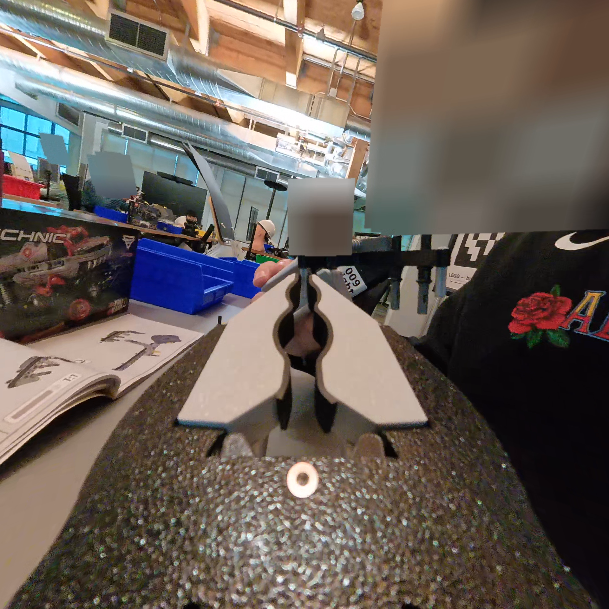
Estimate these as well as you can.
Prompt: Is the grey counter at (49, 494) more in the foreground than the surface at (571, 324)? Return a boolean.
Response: True

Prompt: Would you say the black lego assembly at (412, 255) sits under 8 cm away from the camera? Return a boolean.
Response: False

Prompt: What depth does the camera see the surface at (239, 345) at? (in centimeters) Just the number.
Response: 8.7

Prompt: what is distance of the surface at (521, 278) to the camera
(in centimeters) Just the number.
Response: 26.3

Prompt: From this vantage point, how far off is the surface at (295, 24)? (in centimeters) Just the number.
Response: 251.4

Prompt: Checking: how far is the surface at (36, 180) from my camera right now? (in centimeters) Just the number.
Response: 409.9

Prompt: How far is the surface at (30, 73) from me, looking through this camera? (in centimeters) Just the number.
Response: 473.5

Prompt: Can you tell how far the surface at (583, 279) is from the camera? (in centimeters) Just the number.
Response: 21.5

